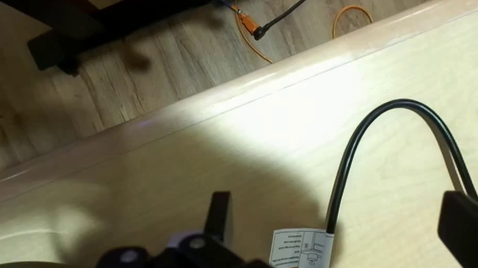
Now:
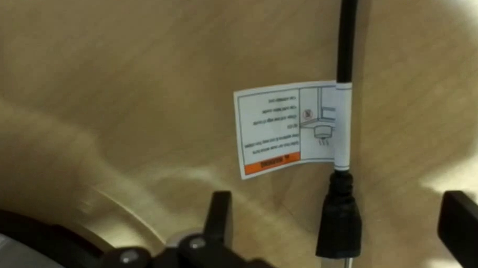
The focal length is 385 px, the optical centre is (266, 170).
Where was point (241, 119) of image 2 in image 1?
[274, 245]
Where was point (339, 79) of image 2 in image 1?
[327, 230]
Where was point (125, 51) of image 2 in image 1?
[207, 193]
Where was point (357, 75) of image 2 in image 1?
[336, 229]
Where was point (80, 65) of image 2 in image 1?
[176, 195]
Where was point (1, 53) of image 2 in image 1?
[127, 180]
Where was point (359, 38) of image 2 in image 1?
[339, 210]
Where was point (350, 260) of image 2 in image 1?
out of view
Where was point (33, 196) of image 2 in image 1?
out of view
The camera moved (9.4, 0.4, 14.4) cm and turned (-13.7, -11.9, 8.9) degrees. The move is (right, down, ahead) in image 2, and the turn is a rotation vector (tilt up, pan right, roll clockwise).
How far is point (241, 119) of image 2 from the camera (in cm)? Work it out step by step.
Same point in image 1: (274, 245)
Lens distortion: small
Without the rotation = (274, 245) rotated by (13.7, 11.9, -8.9) degrees = (359, 144)
Shift in x = 359 - 241 = 118 px
Pixels from centre = 359 - 266 = 93 px
Depth = (focal length * move right - pixels from centre * move ahead) / shift = (385 * 9.4 - 93 * 14.4) / 118 = (3619 - 1339.2) / 118 = 2279.8 / 118 = 19.3 cm
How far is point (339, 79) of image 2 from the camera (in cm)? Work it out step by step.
Same point in image 1: (327, 230)
Lens distortion: small
Without the rotation = (327, 230) rotated by (13.7, 11.9, -8.9) degrees = (414, 121)
Shift in x = 414 - 339 = 75 px
Pixels from centre = 414 - 266 = 148 px
Depth = (focal length * move right - pixels from centre * move ahead) / shift = (385 * 9.4 - 148 * 14.4) / 75 = (3619 - 2131.2) / 75 = 1487.8 / 75 = 19.8 cm
